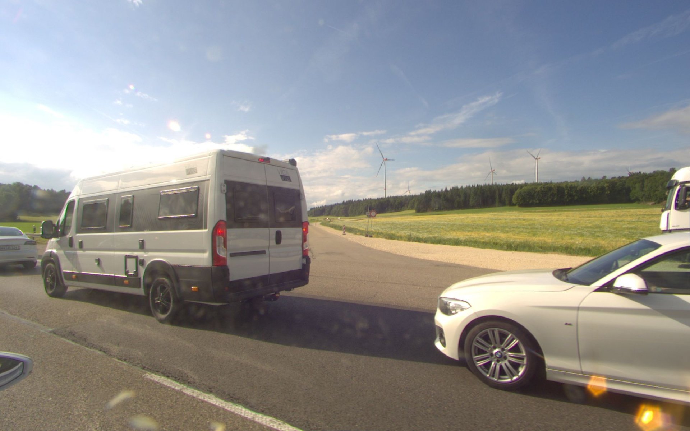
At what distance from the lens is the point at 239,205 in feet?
16.0

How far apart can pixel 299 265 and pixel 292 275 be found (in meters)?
0.25

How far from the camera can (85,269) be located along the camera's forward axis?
6643mm

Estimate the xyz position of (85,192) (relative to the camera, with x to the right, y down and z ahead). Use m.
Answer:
(-5.03, -0.55, 6.82)

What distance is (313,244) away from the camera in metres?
6.34

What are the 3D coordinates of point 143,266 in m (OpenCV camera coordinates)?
(-3.22, 0.68, 5.62)

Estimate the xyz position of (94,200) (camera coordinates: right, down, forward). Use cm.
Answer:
(-468, -39, 659)

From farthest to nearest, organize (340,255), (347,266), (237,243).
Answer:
(340,255) > (347,266) > (237,243)

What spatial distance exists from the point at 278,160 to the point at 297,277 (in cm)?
190

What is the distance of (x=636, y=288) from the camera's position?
8.80 ft

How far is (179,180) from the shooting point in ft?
17.2

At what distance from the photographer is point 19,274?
10.5m

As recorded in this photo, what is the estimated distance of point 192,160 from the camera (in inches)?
203

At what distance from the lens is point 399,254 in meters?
18.0

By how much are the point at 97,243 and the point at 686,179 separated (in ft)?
59.2

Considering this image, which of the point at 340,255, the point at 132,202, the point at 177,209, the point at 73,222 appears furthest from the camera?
the point at 340,255

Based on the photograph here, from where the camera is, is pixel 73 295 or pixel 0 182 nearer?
pixel 73 295

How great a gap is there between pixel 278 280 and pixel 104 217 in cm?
414

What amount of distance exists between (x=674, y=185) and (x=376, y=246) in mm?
15483

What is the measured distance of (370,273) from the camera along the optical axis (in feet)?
35.5

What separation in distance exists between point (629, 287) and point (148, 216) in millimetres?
6065

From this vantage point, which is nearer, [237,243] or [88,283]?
[237,243]

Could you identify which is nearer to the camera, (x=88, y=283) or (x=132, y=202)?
(x=132, y=202)
